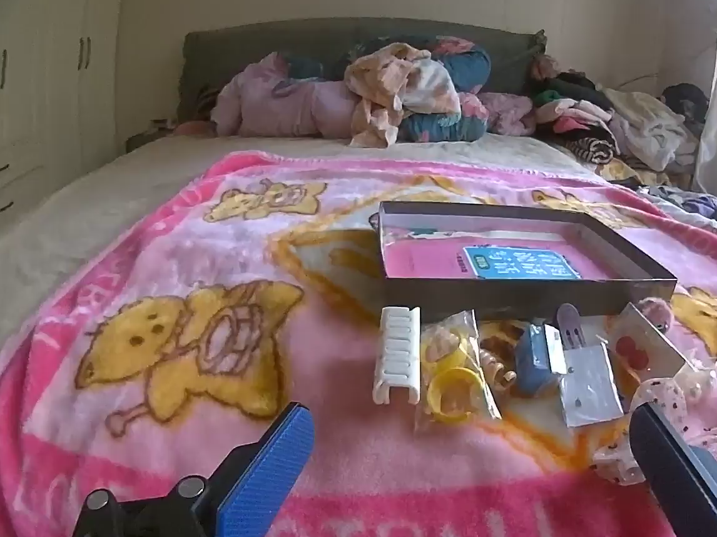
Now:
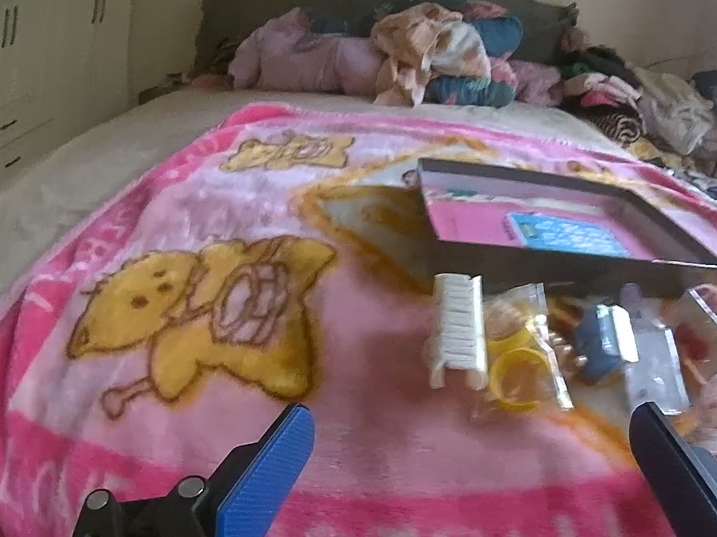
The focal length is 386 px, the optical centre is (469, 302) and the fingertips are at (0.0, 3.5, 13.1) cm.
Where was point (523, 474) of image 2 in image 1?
[457, 477]
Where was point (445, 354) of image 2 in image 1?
[384, 374]
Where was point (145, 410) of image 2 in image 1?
[143, 430]
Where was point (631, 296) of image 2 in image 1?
[568, 315]
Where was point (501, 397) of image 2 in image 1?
[438, 411]
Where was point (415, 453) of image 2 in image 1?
[363, 460]
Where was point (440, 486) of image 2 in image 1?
[383, 487]
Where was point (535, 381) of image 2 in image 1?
[470, 396]
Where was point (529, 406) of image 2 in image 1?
[462, 417]
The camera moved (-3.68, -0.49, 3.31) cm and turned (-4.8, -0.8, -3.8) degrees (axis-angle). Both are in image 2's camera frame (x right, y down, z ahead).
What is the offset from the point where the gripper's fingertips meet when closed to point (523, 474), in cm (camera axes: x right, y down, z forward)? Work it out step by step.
In image 1: (457, 477)
Lens distortion: too large to triangulate
Depth by eye: about 17.7 cm
Right of the camera: about 2.7 cm
Down from the camera: about 8.6 cm
From the fingertips = (right, down, depth) - fingertips = (2.7, 8.6, 17.7) - (0.0, 3.5, 13.1) = (2.7, 5.1, 4.6) cm
If I closed now, would that point be between the fingertips? no
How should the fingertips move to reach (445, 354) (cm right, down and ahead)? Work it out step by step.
In image 1: (384, 374)
Lens distortion: small
Without the rotation = (384, 374) rotated by (4.8, 0.8, 3.8) degrees = (387, 335)
Shift in x = 387 - 445 = -58 px
Pixels from centre = 387 - 469 = -82 px
Depth = (focal length * move right - pixels from centre * move ahead) / shift = (386 * (-3.68) - (-82) * 3.31) / (-58) = (-1420.48 - (-271.42)) / (-58) = -1149.06 / (-58) = 19.8 cm
Right of the camera = (x - centre x) * depth / focal length = (445 - 469) * 19.8 / 386 = -1.2 cm
Down from the camera = (y - centre y) * depth / focal length = (354 - 302) * 19.8 / 386 = 2.7 cm
From the fingertips = (right, down, depth) - fingertips = (-1.2, 2.7, 19.8) - (0.0, 3.5, 13.1) = (-1.2, -0.8, 6.7) cm
If I closed now, would that point be between the fingertips? no
